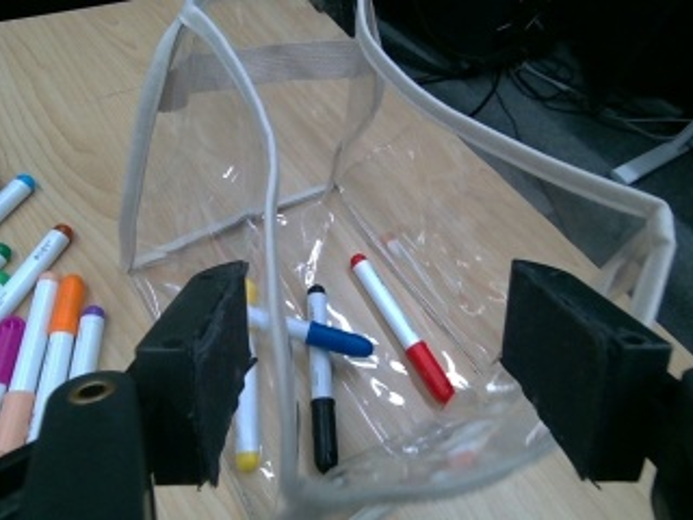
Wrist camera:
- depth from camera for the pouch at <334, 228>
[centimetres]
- 41.8 cm.
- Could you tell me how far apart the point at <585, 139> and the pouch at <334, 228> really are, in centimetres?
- 162.6 cm.
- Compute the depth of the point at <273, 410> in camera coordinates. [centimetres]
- 31.8 cm.
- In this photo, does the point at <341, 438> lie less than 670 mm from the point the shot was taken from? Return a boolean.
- True
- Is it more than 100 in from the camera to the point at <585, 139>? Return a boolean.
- False
